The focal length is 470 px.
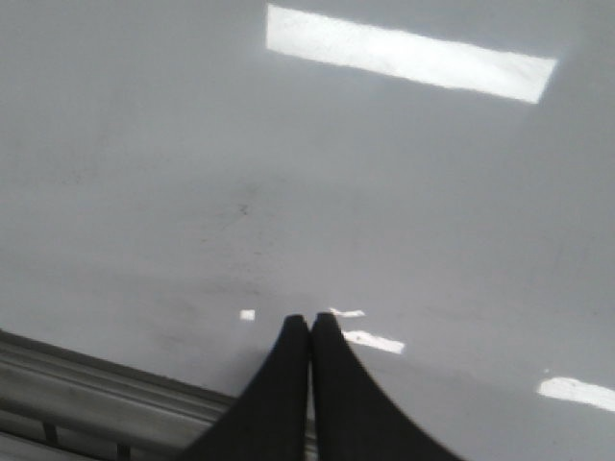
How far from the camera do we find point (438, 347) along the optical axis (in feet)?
0.52

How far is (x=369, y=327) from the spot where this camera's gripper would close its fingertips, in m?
0.04

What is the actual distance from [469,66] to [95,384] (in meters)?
0.17

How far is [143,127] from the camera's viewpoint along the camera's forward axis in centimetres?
16.2

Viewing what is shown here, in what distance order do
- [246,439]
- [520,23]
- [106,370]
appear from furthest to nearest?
[520,23]
[106,370]
[246,439]

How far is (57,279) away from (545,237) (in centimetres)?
16.4

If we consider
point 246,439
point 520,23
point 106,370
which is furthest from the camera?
point 520,23

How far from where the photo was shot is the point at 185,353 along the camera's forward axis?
0.15 metres

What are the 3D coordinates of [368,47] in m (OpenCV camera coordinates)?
(0.020, -0.062, 0.169)

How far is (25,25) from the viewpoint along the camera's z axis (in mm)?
164

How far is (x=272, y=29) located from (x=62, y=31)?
7.2cm

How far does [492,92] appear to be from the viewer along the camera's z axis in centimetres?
16.9

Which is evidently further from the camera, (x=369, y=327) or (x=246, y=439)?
(x=369, y=327)

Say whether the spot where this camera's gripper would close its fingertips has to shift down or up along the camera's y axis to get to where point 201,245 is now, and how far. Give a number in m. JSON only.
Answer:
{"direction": "up", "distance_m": 0.023}

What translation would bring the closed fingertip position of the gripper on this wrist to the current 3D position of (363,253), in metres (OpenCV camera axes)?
(0.017, -0.021, 0.043)

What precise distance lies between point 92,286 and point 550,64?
0.580 ft

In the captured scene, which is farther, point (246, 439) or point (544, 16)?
point (544, 16)

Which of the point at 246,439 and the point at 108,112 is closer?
the point at 246,439

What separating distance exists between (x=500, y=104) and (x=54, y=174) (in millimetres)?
156

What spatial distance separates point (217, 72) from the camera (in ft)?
0.54

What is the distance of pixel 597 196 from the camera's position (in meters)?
0.17

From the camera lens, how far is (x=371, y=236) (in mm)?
161

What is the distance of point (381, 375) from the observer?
15.7 centimetres

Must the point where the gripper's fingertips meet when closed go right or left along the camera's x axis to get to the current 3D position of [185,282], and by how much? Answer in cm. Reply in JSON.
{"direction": "left", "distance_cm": 4.2}

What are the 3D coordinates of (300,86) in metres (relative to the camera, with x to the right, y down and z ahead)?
(-0.004, -0.047, 0.166)

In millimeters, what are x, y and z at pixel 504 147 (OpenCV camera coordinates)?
(68, -26, 166)

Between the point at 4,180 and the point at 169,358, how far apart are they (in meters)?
0.08
